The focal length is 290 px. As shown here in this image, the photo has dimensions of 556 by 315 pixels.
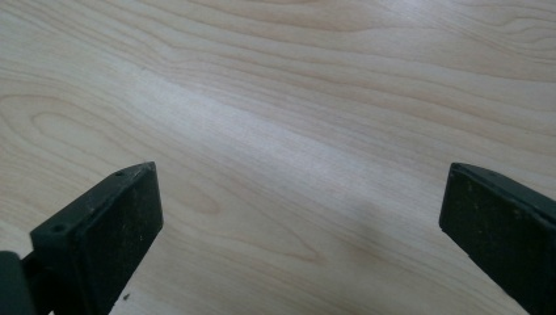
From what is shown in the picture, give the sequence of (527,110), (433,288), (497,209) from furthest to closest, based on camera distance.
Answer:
1. (527,110)
2. (433,288)
3. (497,209)

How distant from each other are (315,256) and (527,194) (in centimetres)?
7.7

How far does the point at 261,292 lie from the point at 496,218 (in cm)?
8.8

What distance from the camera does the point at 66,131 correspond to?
0.14 metres

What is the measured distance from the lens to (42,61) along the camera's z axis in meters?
0.15

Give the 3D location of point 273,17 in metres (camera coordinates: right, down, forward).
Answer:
(-0.002, -0.076, 0.154)

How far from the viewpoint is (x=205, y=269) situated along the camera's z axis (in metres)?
0.12

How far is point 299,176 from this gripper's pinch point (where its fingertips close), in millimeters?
19

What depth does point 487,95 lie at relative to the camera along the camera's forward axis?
0.14m

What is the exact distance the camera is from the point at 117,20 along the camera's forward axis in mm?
155

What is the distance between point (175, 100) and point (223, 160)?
40 mm

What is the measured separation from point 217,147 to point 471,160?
4.73 inches

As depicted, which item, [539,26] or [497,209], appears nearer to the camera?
[497,209]

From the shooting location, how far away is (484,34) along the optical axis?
0.15m

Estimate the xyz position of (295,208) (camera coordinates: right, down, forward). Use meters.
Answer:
(0.008, 0.023, 0.128)

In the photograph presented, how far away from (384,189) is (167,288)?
10.4 centimetres

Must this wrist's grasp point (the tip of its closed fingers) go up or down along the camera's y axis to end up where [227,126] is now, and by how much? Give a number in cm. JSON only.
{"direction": "up", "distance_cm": 2.1}

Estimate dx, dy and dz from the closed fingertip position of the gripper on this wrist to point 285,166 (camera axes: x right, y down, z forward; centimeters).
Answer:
(-0.5, -0.2, 2.0)

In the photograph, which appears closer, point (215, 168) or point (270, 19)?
point (215, 168)

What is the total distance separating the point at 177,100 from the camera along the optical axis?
0.464ft

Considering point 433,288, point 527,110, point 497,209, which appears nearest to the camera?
point 497,209

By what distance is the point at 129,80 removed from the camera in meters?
0.14

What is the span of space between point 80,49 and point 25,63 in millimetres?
28

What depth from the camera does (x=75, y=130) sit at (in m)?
0.14

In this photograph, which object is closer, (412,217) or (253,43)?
(412,217)

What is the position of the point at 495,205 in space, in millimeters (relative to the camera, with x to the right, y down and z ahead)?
(55, 12, 71)

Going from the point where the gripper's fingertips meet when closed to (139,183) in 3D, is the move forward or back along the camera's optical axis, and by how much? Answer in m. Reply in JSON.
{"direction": "back", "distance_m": 0.033}
